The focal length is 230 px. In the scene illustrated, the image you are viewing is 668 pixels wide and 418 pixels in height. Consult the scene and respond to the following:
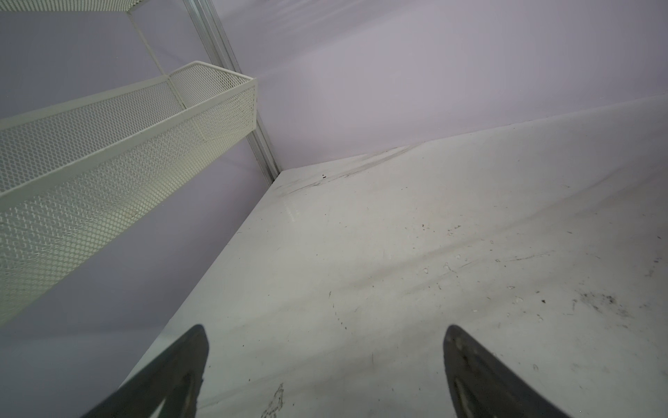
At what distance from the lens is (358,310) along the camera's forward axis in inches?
8.51

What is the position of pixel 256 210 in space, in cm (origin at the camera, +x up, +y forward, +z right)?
(-0.9, 44.0, -13.4)

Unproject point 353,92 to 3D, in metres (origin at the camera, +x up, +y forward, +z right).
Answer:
(0.204, 0.453, 0.049)

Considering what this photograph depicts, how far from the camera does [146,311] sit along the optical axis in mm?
307

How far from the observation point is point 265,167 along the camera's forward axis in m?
0.57

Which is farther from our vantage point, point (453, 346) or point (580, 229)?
point (580, 229)

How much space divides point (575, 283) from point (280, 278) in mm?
266

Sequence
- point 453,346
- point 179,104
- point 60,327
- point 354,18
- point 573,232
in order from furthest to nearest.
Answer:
1. point 354,18
2. point 179,104
3. point 60,327
4. point 573,232
5. point 453,346

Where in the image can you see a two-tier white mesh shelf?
[126, 119]

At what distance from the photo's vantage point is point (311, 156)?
0.55 metres

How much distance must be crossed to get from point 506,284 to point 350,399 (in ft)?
0.49

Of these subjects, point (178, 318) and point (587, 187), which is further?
point (178, 318)

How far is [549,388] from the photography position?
0.14 metres

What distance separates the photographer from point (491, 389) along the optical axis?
2.71 inches

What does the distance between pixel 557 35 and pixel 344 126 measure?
34.4 centimetres

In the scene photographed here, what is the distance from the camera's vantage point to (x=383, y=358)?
0.18m

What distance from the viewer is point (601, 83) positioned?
1.150ft

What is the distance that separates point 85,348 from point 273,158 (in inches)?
16.98
